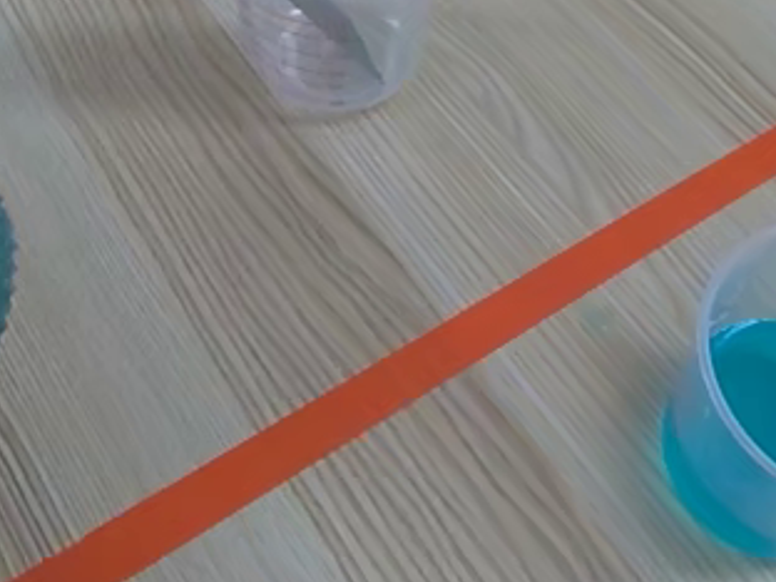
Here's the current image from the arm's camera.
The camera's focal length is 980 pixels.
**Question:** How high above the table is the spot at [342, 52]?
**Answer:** 4.8 cm

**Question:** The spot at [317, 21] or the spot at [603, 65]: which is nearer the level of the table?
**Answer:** the spot at [603, 65]

